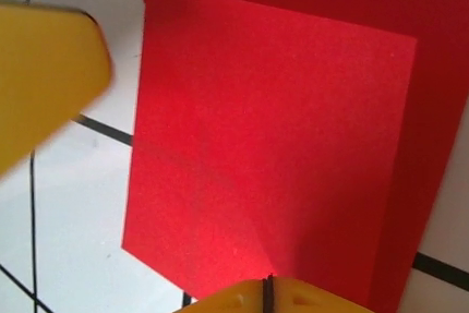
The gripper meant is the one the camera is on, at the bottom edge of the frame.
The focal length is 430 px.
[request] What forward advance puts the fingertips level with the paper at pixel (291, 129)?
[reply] 0.028 m
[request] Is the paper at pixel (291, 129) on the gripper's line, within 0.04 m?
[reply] Yes
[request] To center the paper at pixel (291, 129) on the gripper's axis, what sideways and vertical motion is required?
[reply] Right: 0.006 m / up: 0.029 m
